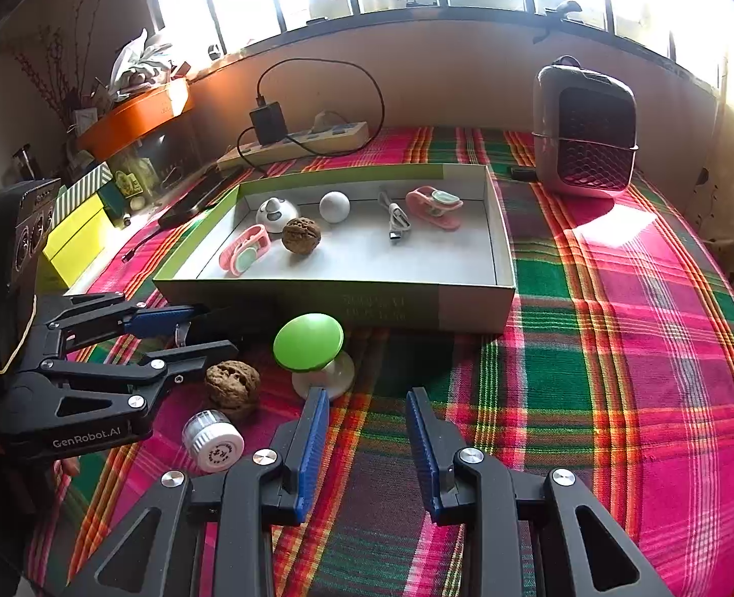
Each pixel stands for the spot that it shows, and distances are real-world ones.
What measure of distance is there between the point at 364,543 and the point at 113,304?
0.664 ft

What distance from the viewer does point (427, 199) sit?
227 millimetres

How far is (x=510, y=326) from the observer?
0.528 ft

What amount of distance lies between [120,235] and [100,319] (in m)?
0.412

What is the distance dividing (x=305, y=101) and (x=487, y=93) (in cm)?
31.7

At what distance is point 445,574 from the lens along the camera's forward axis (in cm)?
8.2

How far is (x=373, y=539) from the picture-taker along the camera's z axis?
98mm

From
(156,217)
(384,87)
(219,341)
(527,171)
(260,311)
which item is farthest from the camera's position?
(384,87)

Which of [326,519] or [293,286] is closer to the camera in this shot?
[326,519]

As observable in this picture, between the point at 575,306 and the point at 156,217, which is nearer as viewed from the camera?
the point at 575,306

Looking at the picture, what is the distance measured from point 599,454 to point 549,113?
0.868ft

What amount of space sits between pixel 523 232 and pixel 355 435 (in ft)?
0.634

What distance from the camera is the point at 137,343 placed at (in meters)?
0.204

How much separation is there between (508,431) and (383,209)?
0.203 meters

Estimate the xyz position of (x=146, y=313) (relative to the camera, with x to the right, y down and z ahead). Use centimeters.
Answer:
(-13.3, 0.7, 15.4)

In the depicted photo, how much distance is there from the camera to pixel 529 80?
1.153ft

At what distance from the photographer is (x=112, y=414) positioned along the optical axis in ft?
0.265

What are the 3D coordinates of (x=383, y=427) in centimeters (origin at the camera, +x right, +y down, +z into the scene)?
(0.8, 5.9, 13.4)

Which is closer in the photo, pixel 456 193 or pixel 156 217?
pixel 456 193

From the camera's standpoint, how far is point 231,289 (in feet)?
0.585

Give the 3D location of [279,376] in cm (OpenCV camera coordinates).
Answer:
(-4.8, 4.2, 16.2)

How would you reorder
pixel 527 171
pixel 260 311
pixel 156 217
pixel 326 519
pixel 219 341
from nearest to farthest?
pixel 326 519 → pixel 219 341 → pixel 260 311 → pixel 527 171 → pixel 156 217

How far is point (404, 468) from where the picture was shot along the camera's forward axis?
0.389ft
